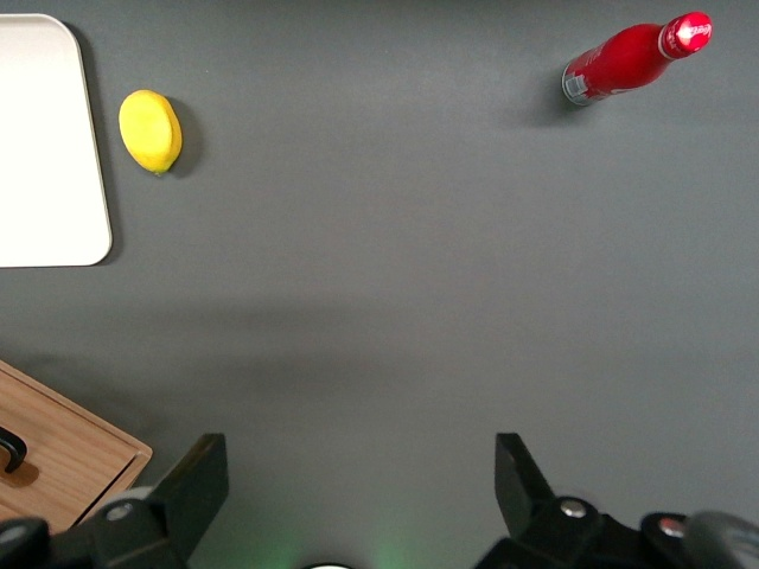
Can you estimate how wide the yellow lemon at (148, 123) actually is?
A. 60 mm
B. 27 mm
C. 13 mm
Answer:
A.
